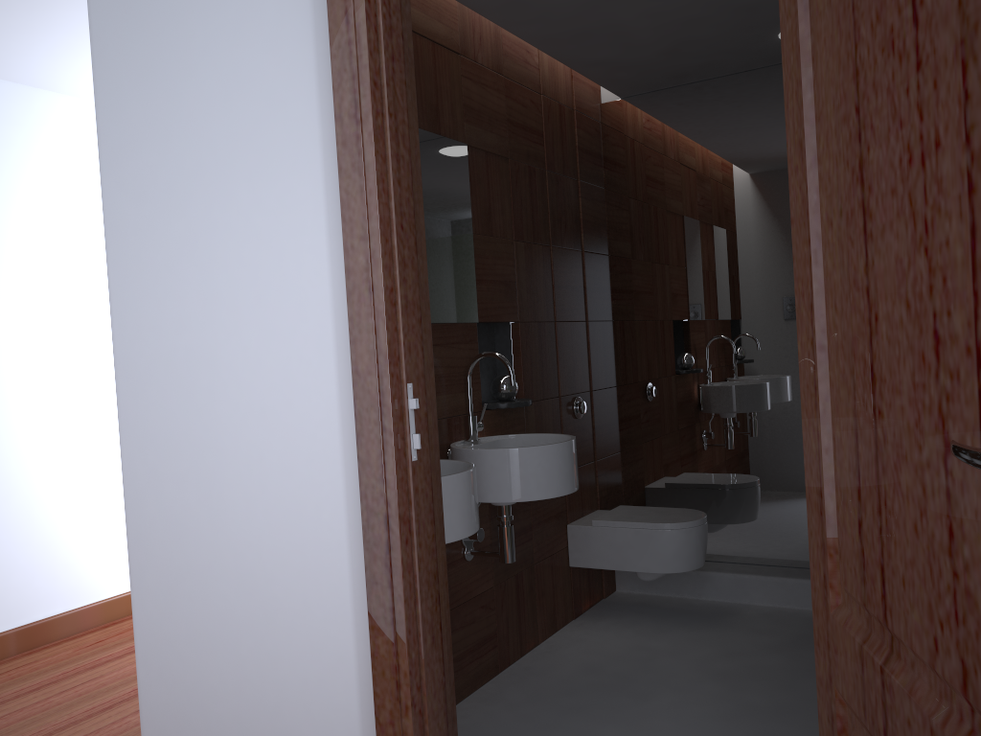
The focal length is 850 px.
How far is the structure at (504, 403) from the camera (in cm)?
317.9
